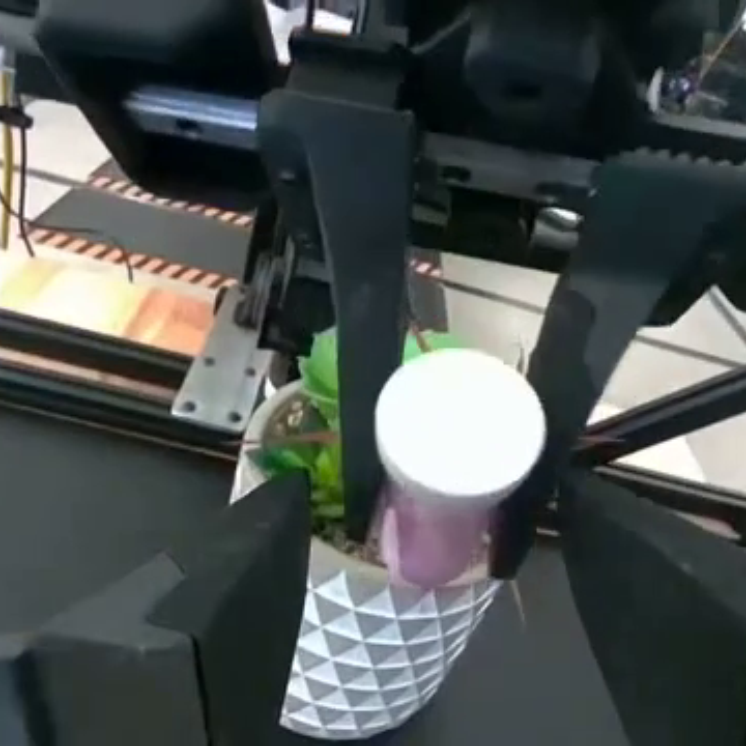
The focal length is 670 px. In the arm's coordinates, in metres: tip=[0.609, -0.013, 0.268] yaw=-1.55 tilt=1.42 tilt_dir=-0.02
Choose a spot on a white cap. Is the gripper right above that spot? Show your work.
White cap: pixel (463, 432)
Going straight down, the gripper lands at: (439, 496)
Gap right in the picture ≈ -0.002 m
Gap up in the picture ≈ -0.004 m
Picture right, in the arm's axes = (cos(yaw), sin(yaw)) = (cos(-1.55), sin(-1.55)) = (0.021, -1.000)
Picture up, in the arm's axes = (-sin(yaw), cos(yaw)) = (1.000, 0.021)
Move = gap right × picture right + gap up × picture up = -0.002 × (0.021, -1.000) + (-0.004) × (1.000, 0.021) = (-0.004, 0.002) m
New position = tip + move = (0.609, -0.013) + (-0.004, 0.002) = (0.605, -0.011) m
Length of the move = √((-0.004)² + 0.002²) = 0.004 m
Lined up (within 0.02 m)? 0.004 < 0.02, so yes
